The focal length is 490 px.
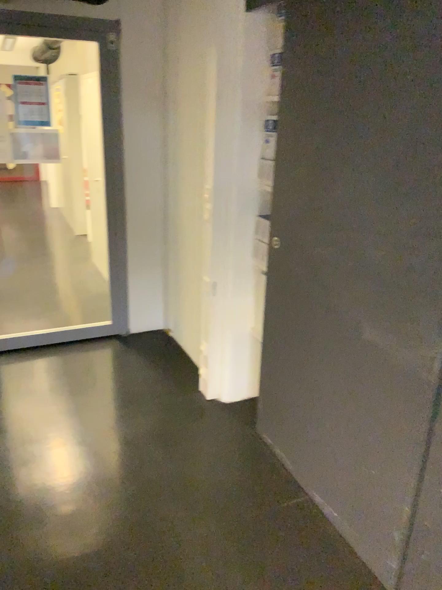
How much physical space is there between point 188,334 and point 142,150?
4.20 ft

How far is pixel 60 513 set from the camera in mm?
2021

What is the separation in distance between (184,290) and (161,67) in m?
1.46

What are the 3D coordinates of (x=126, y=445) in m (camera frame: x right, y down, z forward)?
(-0.47, 0.78, 2.46)

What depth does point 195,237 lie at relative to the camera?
3.00 metres

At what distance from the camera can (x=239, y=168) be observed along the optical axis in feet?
7.98

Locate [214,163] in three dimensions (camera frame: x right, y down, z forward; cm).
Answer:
(-3, -62, 243)

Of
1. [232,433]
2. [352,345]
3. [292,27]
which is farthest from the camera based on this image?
[232,433]

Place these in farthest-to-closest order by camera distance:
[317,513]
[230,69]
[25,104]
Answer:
[25,104], [230,69], [317,513]

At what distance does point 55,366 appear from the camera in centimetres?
320

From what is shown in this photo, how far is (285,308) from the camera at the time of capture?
86.2 inches

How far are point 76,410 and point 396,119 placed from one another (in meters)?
2.18

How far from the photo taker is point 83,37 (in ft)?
9.76

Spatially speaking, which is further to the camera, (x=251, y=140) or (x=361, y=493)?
(x=251, y=140)

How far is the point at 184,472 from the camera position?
2285mm

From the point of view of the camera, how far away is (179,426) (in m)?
2.63

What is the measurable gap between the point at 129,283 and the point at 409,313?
2446mm

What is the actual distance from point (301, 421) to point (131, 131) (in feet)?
7.14

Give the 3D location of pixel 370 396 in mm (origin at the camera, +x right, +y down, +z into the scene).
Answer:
(523, 375, 1705)

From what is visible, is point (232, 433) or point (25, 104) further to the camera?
point (25, 104)

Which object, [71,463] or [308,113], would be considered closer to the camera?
[308,113]

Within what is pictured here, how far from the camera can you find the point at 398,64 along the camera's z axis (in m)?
1.44

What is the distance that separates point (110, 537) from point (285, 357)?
3.38ft
